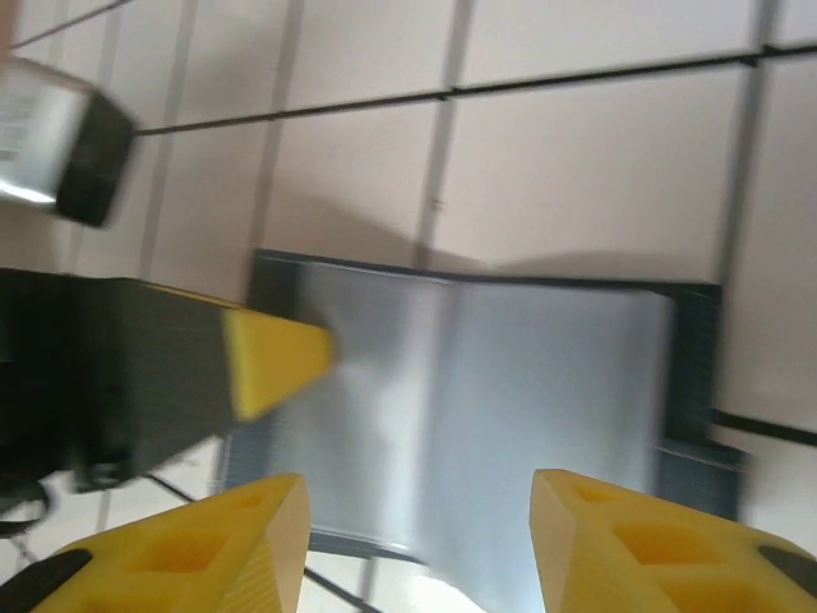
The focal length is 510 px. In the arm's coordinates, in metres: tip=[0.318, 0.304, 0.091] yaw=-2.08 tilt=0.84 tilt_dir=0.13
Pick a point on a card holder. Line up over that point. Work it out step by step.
Card holder: at (511, 396)
Spot straight below the gripper: (545, 461)
Gap right in the image ≈ -0.009 m
Gap up in the image ≈ 0.019 m
Image right, in the arm's axes = (cos(yaw), sin(yaw)) = (cos(-2.08), sin(-2.08)) = (-0.487, -0.873)
Image up, in the arm's axes = (-sin(yaw), cos(yaw)) = (0.873, -0.487)
Move = gap right · image right + gap up · image up = -0.009 · (-0.487, -0.873) + 0.019 · (0.873, -0.487) = (0.021, -0.001) m
Target = tip + move = (0.318, 0.304) + (0.021, -0.001) = (0.339, 0.303) m
Length of the move = √(0.021² + (-0.001)²) = 0.021 m
Lined up already (within 0.02 m)? 0.021 ≥ 0.02, so no
